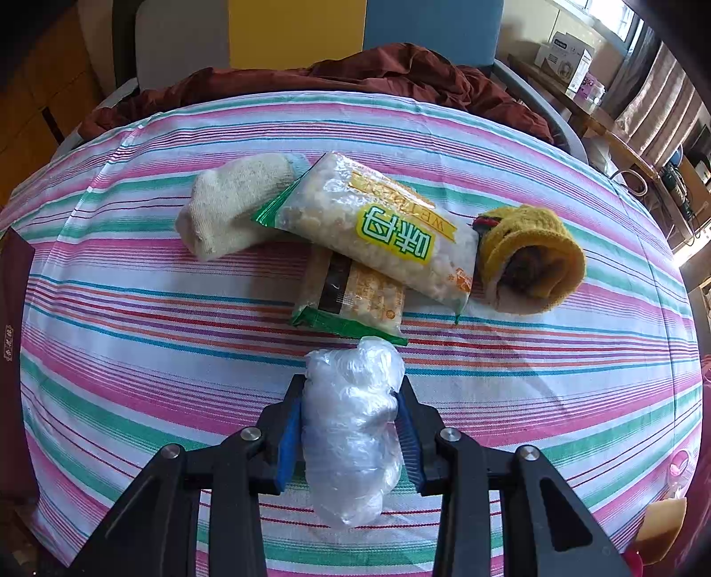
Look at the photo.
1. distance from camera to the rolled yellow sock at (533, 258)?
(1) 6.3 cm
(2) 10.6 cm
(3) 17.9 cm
2
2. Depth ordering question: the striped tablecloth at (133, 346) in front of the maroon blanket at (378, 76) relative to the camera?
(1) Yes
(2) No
1
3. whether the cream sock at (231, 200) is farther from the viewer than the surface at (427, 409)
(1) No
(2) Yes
2
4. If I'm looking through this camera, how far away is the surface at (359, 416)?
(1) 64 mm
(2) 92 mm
2
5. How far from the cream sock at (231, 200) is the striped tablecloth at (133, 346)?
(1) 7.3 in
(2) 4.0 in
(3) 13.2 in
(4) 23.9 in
2
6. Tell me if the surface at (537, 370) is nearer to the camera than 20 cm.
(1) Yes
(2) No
1
